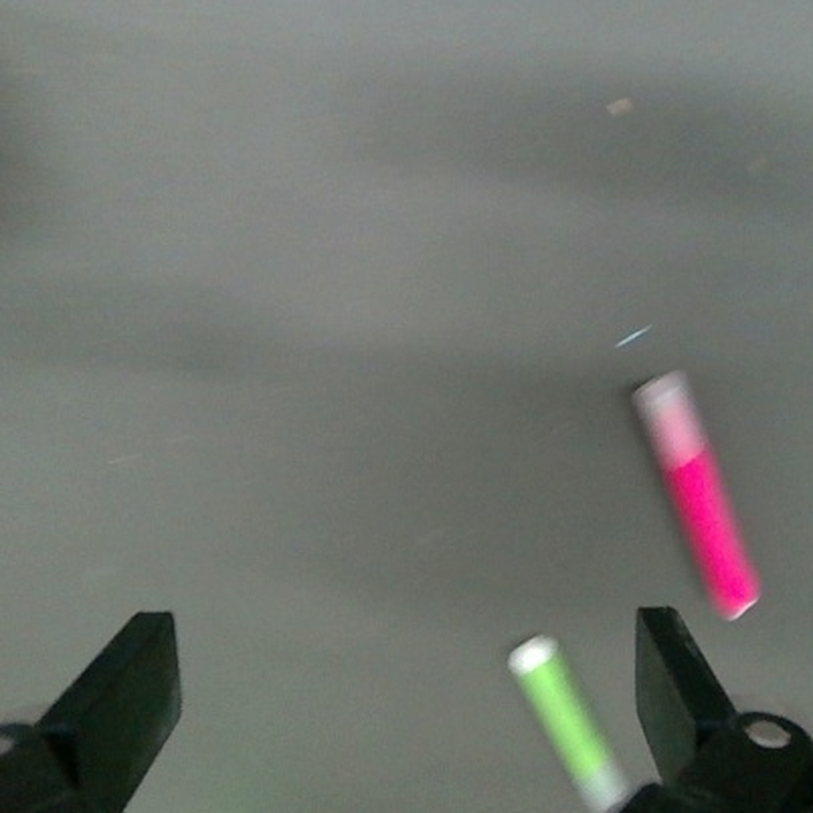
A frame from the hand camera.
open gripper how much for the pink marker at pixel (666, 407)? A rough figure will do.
2 cm.
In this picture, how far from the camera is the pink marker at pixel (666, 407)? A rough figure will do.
32 cm.
